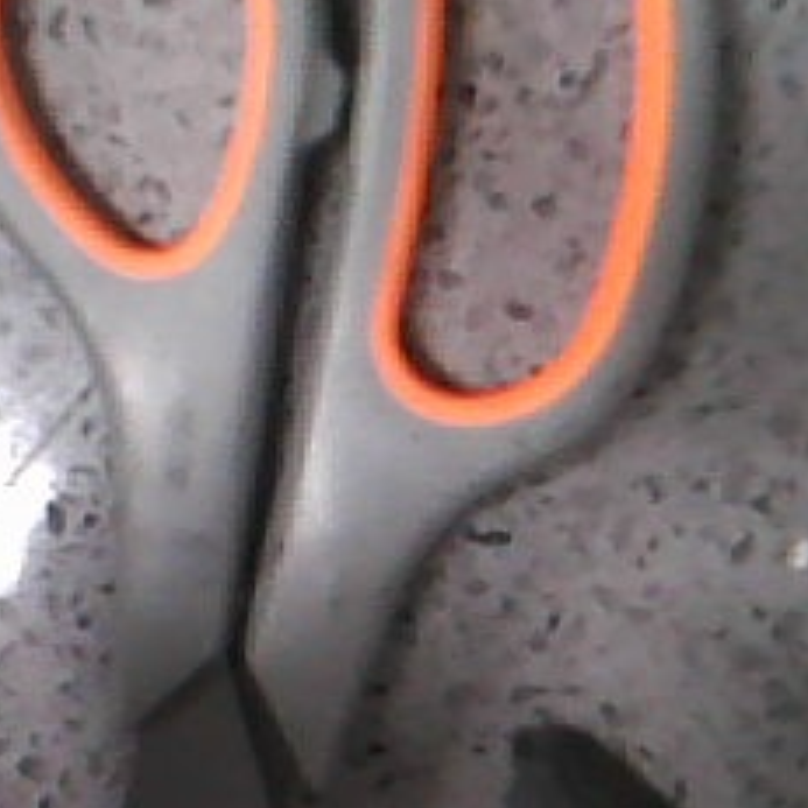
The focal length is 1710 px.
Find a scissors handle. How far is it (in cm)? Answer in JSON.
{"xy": [397, 445], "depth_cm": 17.3}
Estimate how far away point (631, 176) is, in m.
0.17
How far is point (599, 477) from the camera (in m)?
0.17
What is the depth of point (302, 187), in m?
0.18
